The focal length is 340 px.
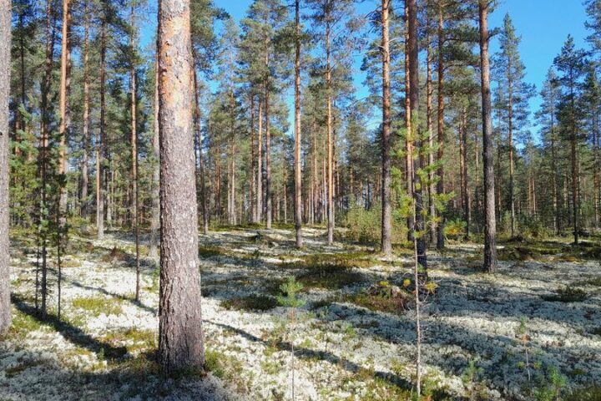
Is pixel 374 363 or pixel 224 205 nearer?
pixel 374 363

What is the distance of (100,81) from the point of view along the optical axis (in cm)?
2566

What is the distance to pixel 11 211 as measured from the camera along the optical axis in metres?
8.48

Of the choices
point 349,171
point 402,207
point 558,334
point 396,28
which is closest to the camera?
point 402,207

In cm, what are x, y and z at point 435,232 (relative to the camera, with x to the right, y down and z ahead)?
(935, 223, 2389)

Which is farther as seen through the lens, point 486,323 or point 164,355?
point 486,323

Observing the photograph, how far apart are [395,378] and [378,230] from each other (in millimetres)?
20186

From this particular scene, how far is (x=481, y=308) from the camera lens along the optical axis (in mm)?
9516

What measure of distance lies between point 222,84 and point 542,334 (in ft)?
113

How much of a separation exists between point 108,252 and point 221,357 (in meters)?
15.0

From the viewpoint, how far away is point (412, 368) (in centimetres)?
618

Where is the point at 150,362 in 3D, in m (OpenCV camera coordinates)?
(-2.59, 2.80, 5.95)

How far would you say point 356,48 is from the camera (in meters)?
16.9

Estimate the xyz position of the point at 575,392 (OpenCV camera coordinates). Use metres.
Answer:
(4.18, 2.91, 5.23)

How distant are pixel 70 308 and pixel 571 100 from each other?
34.9 meters

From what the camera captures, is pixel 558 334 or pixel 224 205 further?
pixel 224 205

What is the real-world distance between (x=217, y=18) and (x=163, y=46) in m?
19.7

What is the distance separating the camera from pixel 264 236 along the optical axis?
87.8 feet

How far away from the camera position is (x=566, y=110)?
27.0 meters

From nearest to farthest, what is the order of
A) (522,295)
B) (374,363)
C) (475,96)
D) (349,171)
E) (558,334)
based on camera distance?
(374,363) → (558,334) → (522,295) → (475,96) → (349,171)

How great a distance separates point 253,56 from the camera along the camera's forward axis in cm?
3084

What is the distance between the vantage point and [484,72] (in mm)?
14016

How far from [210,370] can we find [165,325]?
1.09 meters
